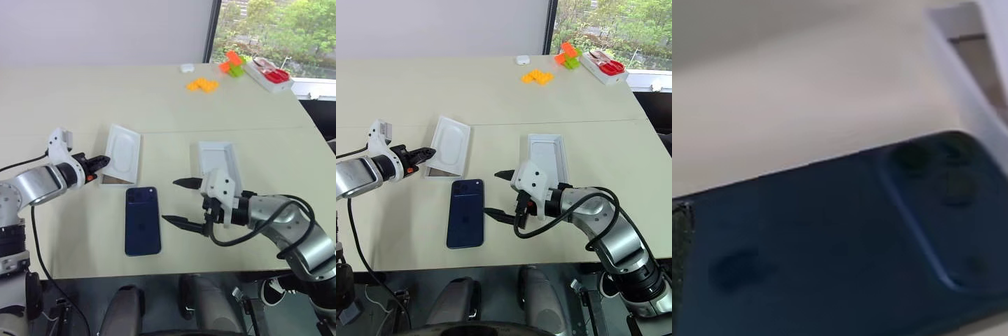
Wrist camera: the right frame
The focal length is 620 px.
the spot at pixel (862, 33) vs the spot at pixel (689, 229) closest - the spot at pixel (689, 229)
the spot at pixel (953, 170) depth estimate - 21.5 centimeters
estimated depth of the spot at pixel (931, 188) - 21.0 centimeters
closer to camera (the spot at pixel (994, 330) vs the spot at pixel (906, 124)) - the spot at pixel (994, 330)
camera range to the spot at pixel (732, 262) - 19.0 centimeters
